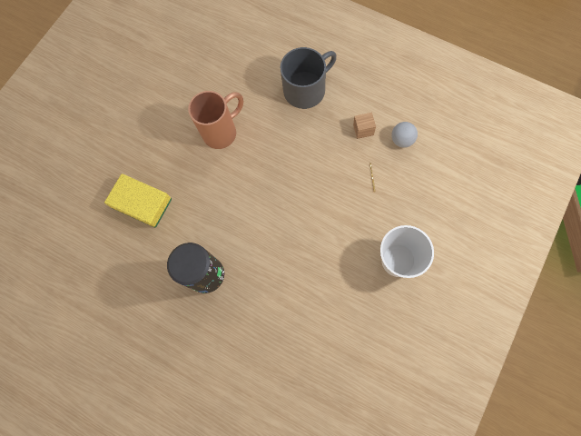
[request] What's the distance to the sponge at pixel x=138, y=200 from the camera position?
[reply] approx. 82.0 centimetres
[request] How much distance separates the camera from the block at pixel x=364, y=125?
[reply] approx. 82.9 centimetres
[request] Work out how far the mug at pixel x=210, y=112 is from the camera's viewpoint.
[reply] approx. 85.8 centimetres
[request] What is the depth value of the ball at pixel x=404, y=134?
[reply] approx. 81.0 centimetres
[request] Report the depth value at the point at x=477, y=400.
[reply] approx. 72.5 centimetres
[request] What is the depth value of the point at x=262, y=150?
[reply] approx. 86.7 centimetres
